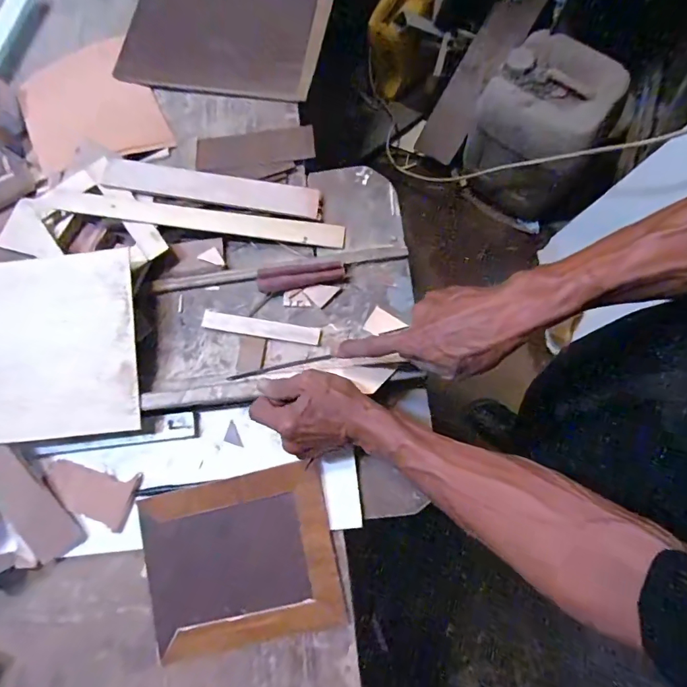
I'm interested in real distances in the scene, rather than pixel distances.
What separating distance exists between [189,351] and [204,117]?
1.082 ft

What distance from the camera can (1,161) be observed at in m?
0.542

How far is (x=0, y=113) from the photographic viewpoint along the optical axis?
55.6cm

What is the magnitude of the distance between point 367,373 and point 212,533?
233mm

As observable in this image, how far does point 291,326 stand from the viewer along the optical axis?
1.572 feet

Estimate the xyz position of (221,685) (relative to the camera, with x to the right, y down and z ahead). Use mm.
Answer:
(-120, 338, 421)

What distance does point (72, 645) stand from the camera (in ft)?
1.443

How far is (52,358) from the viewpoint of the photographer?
18.21 inches

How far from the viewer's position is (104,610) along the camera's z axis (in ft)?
1.468

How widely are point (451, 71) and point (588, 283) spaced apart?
1113mm

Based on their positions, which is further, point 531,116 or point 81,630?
point 531,116

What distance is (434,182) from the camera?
1.252 meters

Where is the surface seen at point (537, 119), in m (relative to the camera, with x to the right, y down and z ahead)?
(0.445, -0.515, 0.977)

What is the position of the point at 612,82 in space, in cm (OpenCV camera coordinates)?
(57.9, -56.2, 91.6)

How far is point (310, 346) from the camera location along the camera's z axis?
18.78 inches

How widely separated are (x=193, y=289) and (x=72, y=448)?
22.2cm

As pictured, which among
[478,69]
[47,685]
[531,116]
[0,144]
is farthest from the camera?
[478,69]

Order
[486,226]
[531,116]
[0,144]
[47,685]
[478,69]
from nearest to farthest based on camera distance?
[47,685] < [0,144] < [531,116] < [478,69] < [486,226]

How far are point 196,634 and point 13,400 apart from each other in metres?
0.311

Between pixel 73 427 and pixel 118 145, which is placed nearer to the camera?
pixel 73 427

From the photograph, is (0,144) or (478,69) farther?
(478,69)

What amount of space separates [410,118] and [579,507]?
129.8 cm

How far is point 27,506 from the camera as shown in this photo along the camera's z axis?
0.463 meters
